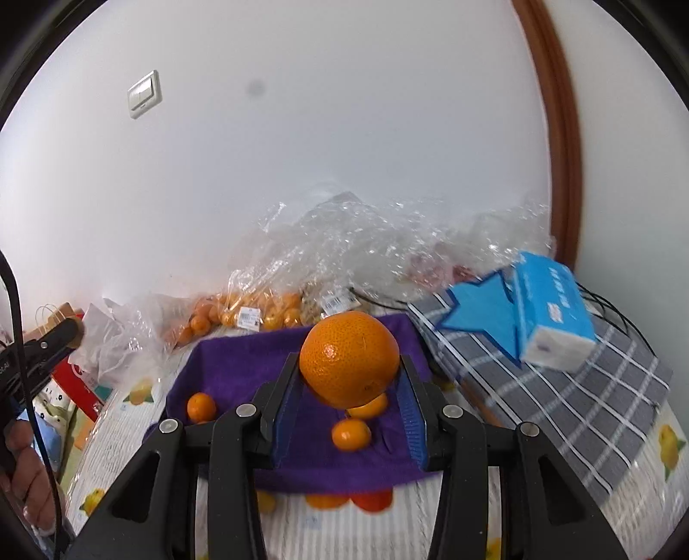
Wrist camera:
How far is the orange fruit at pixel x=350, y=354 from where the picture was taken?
97 mm

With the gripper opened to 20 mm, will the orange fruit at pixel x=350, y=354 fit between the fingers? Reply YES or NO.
NO

